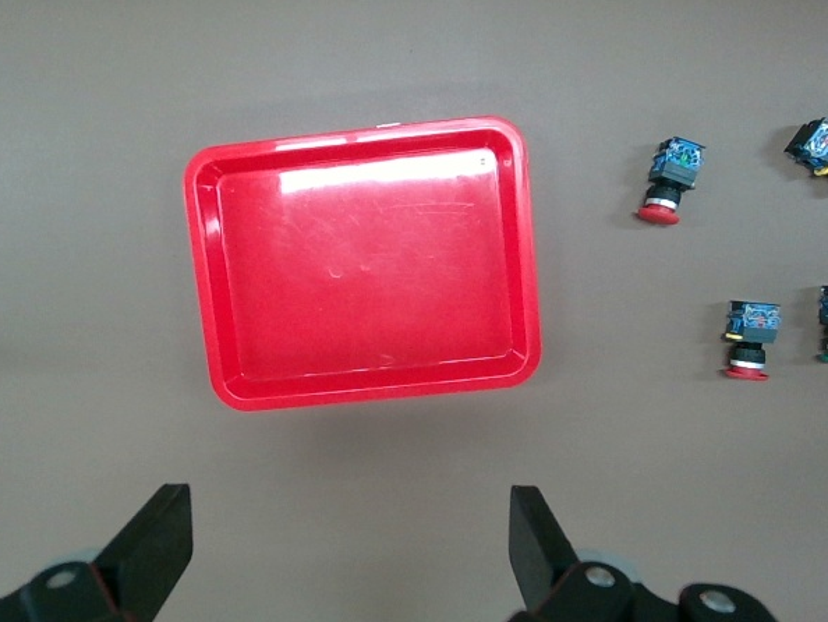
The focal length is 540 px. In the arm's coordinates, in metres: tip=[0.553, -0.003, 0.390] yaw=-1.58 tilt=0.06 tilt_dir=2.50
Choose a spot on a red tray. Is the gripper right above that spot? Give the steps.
Red tray: at (368, 279)
Going straight down, the gripper lands at: (390, 301)
Offset right in the picture ≈ -0.021 m
Offset up in the picture ≈ 0.023 m
Picture right, in the arm's axes = (cos(yaw), sin(yaw)) = (cos(-1.58), sin(-1.58)) = (-0.009, -1.000)
Picture up, in the arm's axes = (-sin(yaw), cos(yaw)) = (1.000, -0.009)
Move = offset right · picture right + offset up · picture up = -0.021 · (-0.009, -1.000) + 0.023 · (1.000, -0.009) = (0.023, 0.021) m
New position = tip + move = (0.553, -0.003) + (0.023, 0.021) = (0.576, 0.018) m
Distance to move = √(0.023² + 0.021²) = 0.031 m
Lined up (within 0.02 m)? 0.031 ≥ 0.02, so no
